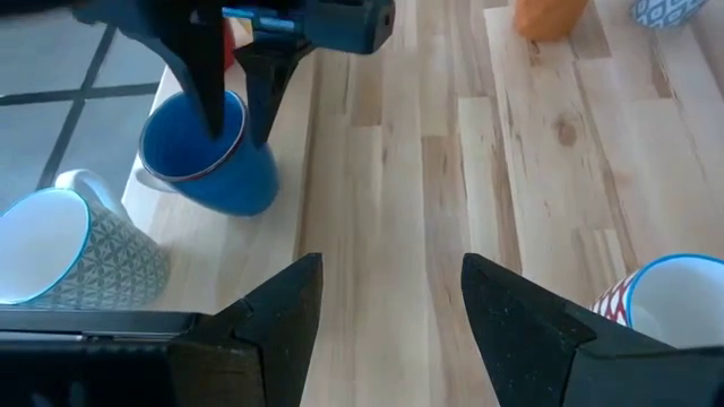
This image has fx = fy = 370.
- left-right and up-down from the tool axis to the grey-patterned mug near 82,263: left by 0.202 m; down by 0.065 m
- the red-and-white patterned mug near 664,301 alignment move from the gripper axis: right by 0.217 m; down by 0.106 m
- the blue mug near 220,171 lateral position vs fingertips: left by 0.113 m
